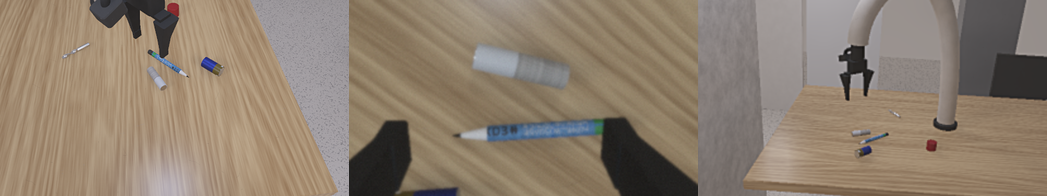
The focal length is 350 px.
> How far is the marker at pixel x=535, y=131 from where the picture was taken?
Around 10.4 inches
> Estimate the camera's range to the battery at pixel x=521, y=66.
Around 9.3 inches
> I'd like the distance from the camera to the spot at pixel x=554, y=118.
Around 10.8 inches
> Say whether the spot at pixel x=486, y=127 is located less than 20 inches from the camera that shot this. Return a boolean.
True
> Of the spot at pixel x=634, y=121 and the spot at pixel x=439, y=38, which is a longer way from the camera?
The spot at pixel x=634, y=121
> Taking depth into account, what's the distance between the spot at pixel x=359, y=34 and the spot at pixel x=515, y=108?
Around 4.8 inches
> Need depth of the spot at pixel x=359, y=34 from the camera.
Around 9.3 inches
